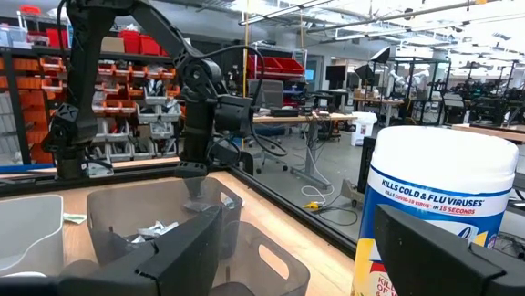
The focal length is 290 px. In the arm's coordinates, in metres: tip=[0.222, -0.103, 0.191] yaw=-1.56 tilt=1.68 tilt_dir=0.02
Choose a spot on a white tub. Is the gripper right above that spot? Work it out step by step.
White tub: pixel (437, 214)
Going straight down, the gripper lands: below the image
Offset right in the image ≈ 0.115 m
Offset up in the image ≈ 0.100 m
Image right, in the arm's axes = (cos(yaw), sin(yaw)) = (cos(-1.56), sin(-1.56)) = (0.011, -1.000)
Image up, in the arm's axes = (-sin(yaw), cos(yaw)) = (1.000, 0.011)
Move = offset right · image right + offset up · image up = 0.115 · (0.011, -1.000) + 0.100 · (1.000, 0.011) = (0.101, -0.114) m
New position = tip + move = (0.222, -0.103) + (0.101, -0.114) = (0.323, -0.217) m
Length of the move = √(0.101² + (-0.114)²) = 0.152 m
Lined up (within 0.02 m)? 0.152 ≥ 0.02, so no
